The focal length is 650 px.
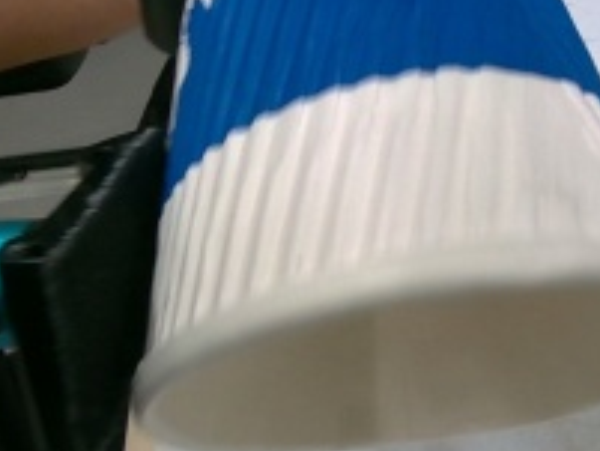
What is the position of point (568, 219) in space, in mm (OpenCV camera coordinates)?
(29, -1, 69)

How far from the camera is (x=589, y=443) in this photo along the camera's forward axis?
213 millimetres

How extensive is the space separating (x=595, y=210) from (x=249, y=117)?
4.8 centimetres

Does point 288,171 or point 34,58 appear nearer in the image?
point 288,171

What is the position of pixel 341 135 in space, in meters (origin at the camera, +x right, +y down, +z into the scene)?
(0.006, -0.012, 0.084)

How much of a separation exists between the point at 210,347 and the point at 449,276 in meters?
0.035

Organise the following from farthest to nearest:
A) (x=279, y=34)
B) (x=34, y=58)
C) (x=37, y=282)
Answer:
1. (x=34, y=58)
2. (x=279, y=34)
3. (x=37, y=282)

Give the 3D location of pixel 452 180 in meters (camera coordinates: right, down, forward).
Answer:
(0.019, -0.005, 0.078)

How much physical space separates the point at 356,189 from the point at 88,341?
37mm

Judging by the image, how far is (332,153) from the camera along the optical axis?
83 millimetres

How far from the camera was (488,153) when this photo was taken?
80 mm

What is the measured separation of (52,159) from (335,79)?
5.745ft

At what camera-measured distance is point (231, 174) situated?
0.297 ft

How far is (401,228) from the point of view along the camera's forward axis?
75 millimetres

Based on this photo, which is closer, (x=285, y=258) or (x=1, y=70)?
(x=285, y=258)

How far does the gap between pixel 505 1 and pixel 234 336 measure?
0.062 metres

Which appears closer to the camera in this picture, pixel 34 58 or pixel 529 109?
pixel 529 109

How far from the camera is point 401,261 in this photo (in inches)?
2.66

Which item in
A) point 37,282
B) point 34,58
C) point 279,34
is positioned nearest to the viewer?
point 37,282

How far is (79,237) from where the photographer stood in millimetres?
78

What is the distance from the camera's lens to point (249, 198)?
0.284 feet

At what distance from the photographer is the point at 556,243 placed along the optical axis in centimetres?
6.6
